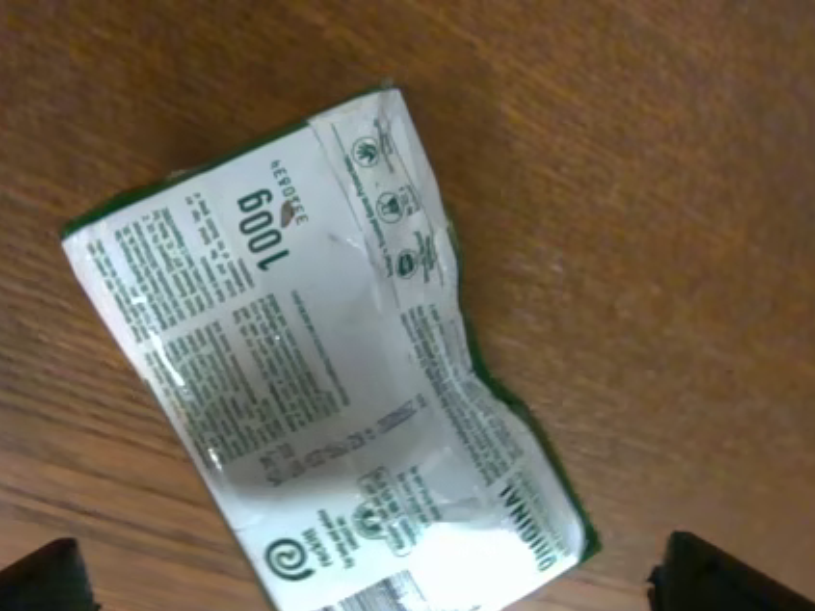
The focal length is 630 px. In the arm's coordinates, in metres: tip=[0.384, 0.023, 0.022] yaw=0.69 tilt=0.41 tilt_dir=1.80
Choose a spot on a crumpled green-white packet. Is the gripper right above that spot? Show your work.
Crumpled green-white packet: pixel (320, 386)
Going straight down, the gripper lands at: (371, 563)
Error right in the picture ~ -0.008 m
Error up in the picture ~ 0.028 m
Picture right, in the arm's axes = (cos(yaw), sin(yaw)) = (cos(0.69), sin(0.69)) = (0.771, 0.637)
Picture up, in the arm's axes = (-sin(yaw), cos(yaw)) = (-0.637, 0.771)
Move = error right * picture right + error up * picture up = -0.008 * (0.771, 0.637) + 0.028 * (-0.637, 0.771) = (-0.024, 0.016) m
Target = tip + move = (0.384, 0.023) + (-0.024, 0.016) = (0.360, 0.039) m
Distance to move = sqrt((-0.024)**2 + 0.016**2) = 0.029 m
Lined up (within 0.02 m)? 0.029 >= 0.02, so no
